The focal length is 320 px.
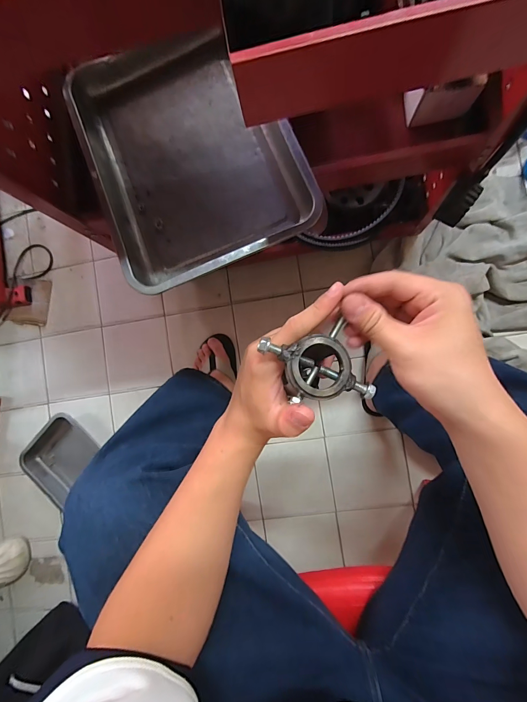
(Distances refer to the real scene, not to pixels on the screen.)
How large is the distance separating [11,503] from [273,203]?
1.08m

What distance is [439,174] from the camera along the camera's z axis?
638 millimetres

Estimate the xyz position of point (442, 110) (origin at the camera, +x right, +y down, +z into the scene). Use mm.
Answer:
(260, -350, 469)

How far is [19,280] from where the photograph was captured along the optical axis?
0.95 metres

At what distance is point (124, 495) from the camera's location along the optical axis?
0.35 meters

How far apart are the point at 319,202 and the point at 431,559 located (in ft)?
1.53

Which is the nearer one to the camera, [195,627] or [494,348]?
[195,627]

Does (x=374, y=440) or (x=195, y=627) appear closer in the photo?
(x=195, y=627)

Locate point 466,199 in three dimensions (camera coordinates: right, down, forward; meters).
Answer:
(0.316, -0.236, 0.501)

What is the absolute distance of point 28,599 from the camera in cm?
91.5

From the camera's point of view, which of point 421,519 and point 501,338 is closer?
point 421,519

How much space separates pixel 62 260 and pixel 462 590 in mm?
1129

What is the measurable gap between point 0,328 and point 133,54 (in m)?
0.84

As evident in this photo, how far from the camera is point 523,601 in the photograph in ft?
0.90

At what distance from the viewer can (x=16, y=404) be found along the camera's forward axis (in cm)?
96.5

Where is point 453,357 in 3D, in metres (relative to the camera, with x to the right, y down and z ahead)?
(0.134, 0.005, 0.227)

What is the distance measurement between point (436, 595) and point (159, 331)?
2.671ft

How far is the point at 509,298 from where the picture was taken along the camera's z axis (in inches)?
29.34

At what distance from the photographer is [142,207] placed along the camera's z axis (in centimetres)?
49.9

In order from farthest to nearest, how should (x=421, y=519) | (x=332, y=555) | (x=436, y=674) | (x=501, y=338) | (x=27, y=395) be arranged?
(x=27, y=395)
(x=332, y=555)
(x=501, y=338)
(x=421, y=519)
(x=436, y=674)

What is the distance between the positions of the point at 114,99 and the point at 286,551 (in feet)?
3.42

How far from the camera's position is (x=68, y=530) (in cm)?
35.2

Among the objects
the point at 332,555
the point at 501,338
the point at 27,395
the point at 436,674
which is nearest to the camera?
the point at 436,674
